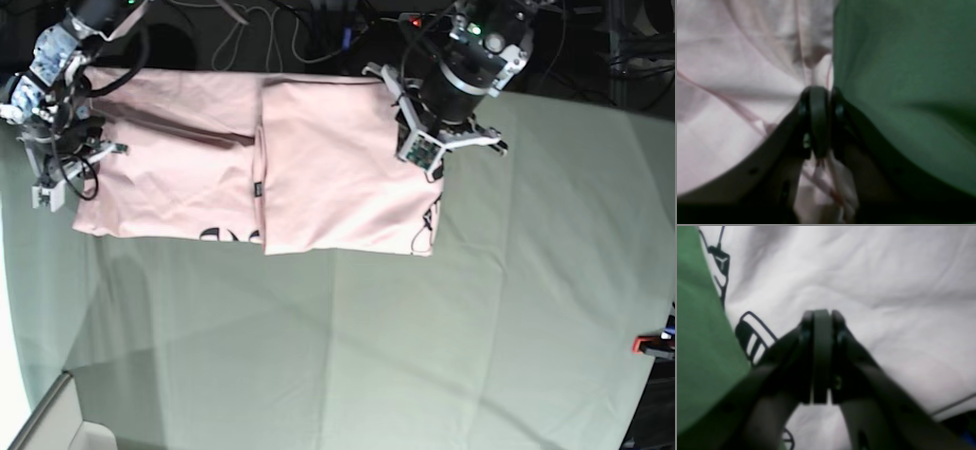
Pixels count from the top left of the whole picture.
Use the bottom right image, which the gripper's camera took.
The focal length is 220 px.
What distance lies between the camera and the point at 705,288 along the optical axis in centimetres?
18.2

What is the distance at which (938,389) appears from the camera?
144 mm

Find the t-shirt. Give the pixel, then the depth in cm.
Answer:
(918, 291), 15.2 cm

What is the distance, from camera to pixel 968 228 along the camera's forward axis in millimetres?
153

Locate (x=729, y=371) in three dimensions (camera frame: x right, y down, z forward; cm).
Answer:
(-7.9, 2.7, 17.7)

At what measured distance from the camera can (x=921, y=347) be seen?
148 millimetres

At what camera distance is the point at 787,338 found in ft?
0.321

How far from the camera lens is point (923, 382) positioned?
0.477 feet

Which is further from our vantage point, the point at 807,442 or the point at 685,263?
the point at 685,263

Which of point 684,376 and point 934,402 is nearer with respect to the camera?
point 934,402

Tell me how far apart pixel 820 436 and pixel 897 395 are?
10.0 cm

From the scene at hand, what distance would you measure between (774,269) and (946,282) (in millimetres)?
117

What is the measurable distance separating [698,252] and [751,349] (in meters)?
0.105

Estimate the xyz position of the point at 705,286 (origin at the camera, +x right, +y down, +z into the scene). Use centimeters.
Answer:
(-10.2, -4.3, 18.2)

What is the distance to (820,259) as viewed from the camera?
0.514 feet

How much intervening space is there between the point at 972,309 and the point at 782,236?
0.139 meters

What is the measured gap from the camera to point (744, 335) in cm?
15.5

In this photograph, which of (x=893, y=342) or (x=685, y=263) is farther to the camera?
(x=685, y=263)
